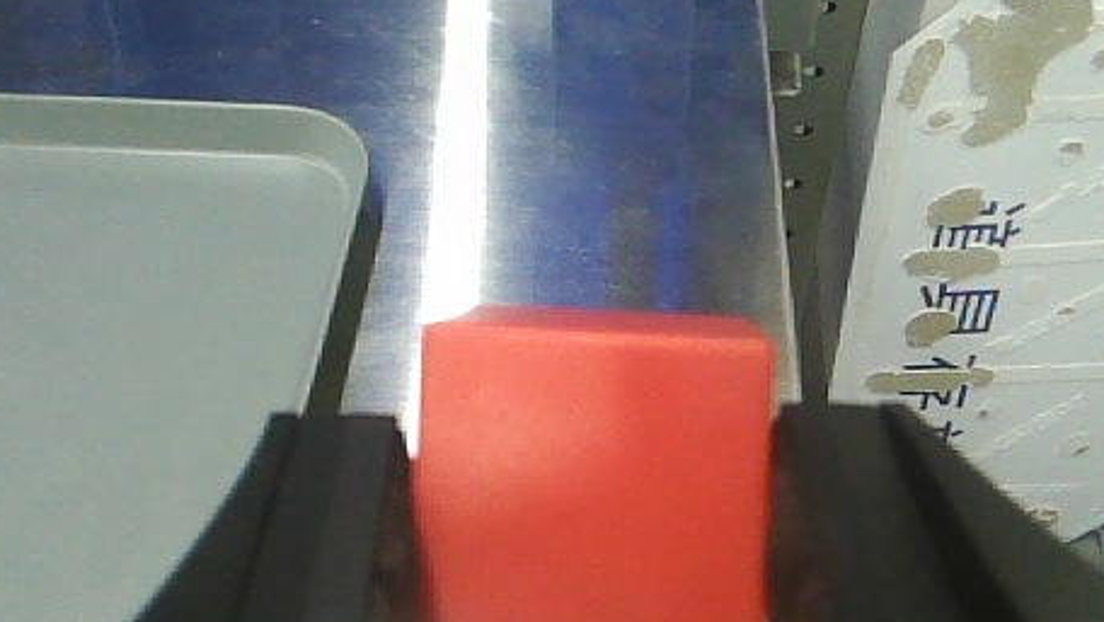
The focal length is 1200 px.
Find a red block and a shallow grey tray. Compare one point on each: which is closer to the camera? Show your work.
Red block: at (594, 441), depth: about 10.9 cm
Shallow grey tray: at (71, 301), depth: about 37.0 cm
Compare the depths: 10.9 < 37.0
Answer: red block
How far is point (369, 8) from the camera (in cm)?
49.8
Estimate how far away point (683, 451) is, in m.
0.108
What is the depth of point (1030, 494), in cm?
116.8
